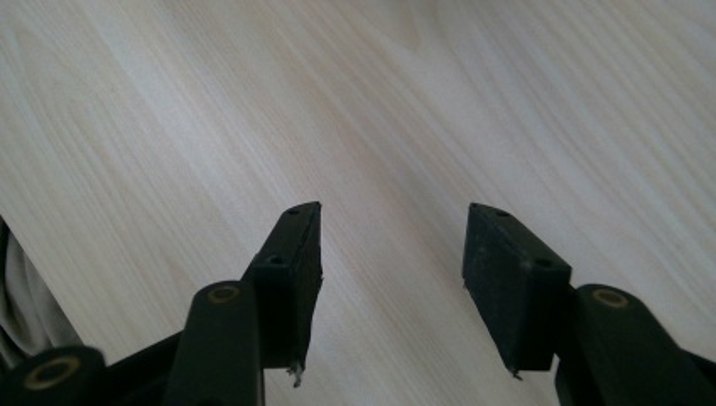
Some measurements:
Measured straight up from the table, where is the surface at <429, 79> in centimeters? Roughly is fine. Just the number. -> 0
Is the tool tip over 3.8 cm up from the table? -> yes
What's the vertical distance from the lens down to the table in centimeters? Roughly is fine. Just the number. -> 18
